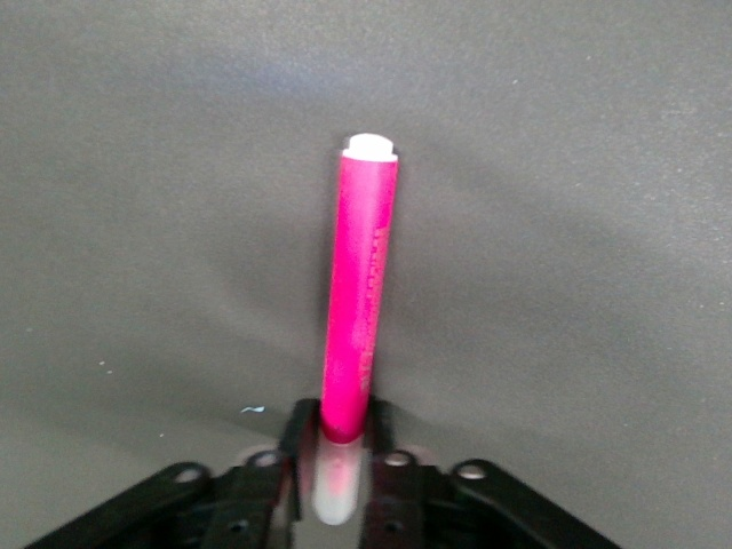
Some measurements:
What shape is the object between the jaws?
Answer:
It's a long, thin cylinder.
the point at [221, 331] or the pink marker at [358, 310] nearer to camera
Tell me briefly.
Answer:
the pink marker at [358, 310]
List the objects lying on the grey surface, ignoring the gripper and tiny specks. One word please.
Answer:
Marker
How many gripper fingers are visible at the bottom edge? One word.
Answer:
Two
